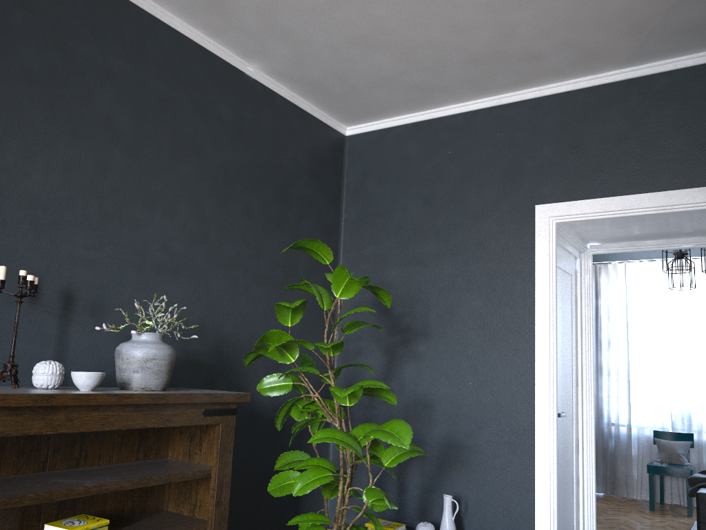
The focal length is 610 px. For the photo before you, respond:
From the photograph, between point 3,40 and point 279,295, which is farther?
point 279,295

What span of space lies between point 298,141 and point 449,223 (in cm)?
109

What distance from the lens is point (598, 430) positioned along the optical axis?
737 cm

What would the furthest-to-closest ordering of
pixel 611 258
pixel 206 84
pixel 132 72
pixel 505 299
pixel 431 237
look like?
pixel 611 258
pixel 431 237
pixel 505 299
pixel 206 84
pixel 132 72

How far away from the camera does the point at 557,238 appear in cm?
371

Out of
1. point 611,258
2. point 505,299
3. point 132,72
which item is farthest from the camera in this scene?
point 611,258

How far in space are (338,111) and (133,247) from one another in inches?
72.6

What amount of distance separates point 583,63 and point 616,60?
17 centimetres

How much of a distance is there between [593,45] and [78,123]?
2.53 m

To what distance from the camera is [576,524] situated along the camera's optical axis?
3.83 m

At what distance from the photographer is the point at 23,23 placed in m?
2.43

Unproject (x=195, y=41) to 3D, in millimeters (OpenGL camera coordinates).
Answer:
(-822, 1219, -3192)

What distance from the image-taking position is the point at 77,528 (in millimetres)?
2230

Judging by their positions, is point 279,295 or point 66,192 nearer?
point 66,192

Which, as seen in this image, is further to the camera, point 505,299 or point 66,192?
point 505,299

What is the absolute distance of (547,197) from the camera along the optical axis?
11.5ft

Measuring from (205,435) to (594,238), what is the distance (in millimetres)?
2766

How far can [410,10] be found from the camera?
292cm

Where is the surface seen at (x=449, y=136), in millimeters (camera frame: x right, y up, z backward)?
(620, 886, -3915)

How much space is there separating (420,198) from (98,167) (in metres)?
2.01

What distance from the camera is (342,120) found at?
4.23m

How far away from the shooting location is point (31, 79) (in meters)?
2.44

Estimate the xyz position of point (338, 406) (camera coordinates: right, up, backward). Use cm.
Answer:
(-7, -60, -279)
